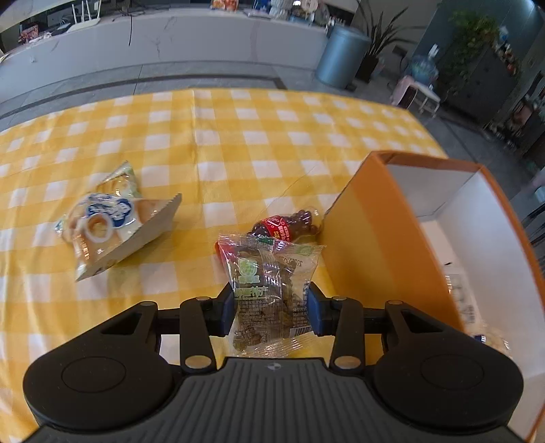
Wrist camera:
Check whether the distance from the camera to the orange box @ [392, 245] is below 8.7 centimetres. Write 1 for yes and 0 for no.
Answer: 0
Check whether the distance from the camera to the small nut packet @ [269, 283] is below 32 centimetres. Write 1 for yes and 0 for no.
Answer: 1
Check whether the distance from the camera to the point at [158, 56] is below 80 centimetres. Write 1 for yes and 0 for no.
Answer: 0
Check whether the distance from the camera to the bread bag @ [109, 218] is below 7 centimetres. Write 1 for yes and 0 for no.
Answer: 0
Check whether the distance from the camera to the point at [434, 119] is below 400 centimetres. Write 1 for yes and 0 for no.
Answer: 1
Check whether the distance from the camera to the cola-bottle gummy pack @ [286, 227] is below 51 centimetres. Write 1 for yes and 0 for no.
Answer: 1
